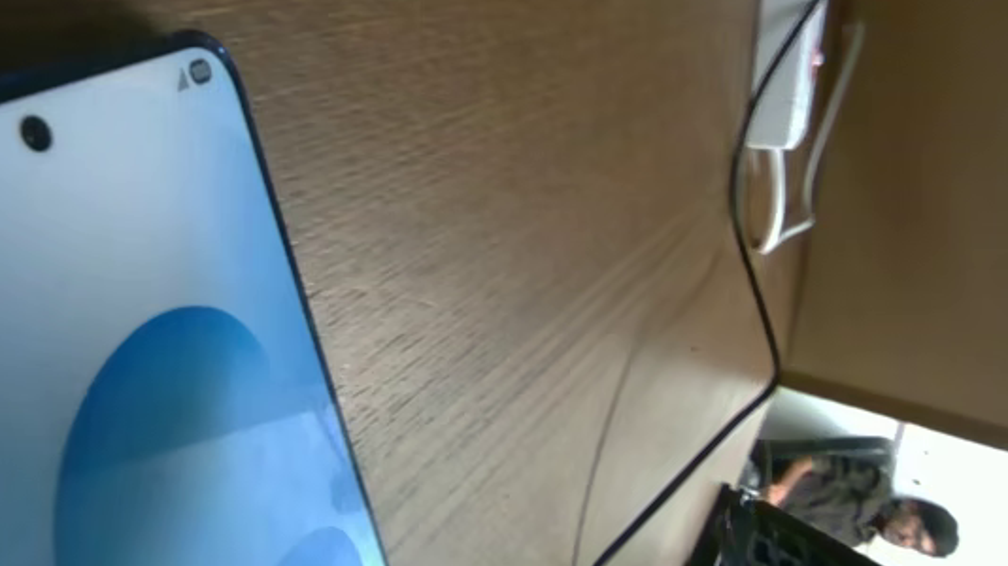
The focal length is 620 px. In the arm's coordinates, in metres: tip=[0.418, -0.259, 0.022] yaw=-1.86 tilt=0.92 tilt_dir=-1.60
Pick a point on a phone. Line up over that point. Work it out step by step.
Phone: at (102, 482)
Where the gripper would land: (315, 467)
Gap right in the image ≈ -0.037 m
Gap up in the image ≈ 0.014 m (measured in the arm's xy plane; from this camera angle, the point appears below the landing spot)
Image right, in the arm's axes = (cos(yaw), sin(yaw)) = (cos(-1.86), sin(-1.86)) = (-0.285, -0.958)
Image up, in the arm's axes = (-sin(yaw), cos(yaw)) = (0.958, -0.285)
Move = gap right · image right + gap up · image up = -0.037 · (-0.285, -0.958) + 0.014 · (0.958, -0.285) = (0.024, 0.031) m
Goal = tip + move = (0.418, -0.259) + (0.024, 0.031) = (0.442, -0.228) m
Distance to move = √(0.024² + 0.031²) = 0.039 m
Lined up before moving (within 0.02 m)? 0.039 ≥ 0.02, so no
